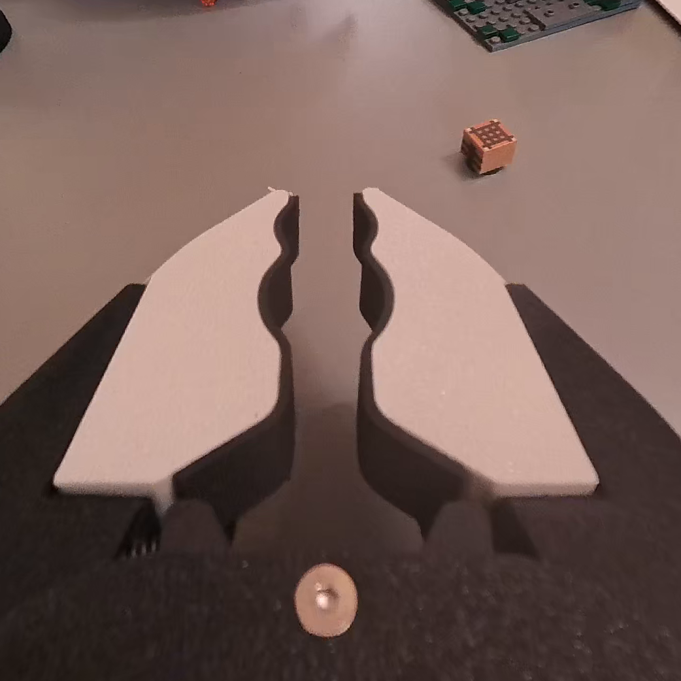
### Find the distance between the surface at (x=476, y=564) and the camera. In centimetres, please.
5.8 cm.

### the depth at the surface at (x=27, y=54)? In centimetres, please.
27.4 cm.

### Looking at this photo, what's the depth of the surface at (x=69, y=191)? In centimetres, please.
22.3 cm.

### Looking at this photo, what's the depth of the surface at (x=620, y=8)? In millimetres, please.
262 mm.

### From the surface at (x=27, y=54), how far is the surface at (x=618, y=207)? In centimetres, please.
32.3 cm.

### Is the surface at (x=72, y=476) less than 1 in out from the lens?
Nope.

